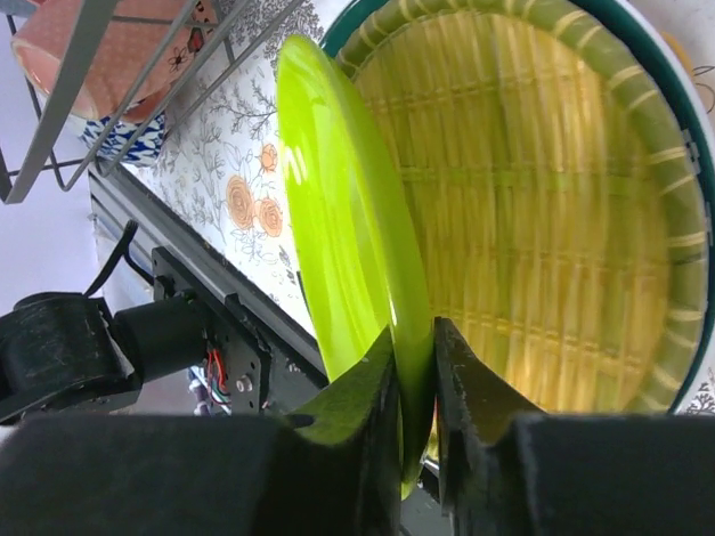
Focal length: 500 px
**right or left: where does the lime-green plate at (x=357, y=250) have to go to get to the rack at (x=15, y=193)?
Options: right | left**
left

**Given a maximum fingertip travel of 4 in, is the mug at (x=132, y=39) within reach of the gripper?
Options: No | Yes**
No

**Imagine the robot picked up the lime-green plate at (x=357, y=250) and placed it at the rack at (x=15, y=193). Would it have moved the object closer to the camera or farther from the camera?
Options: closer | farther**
farther

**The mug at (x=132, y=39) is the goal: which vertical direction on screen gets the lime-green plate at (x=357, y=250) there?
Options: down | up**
up

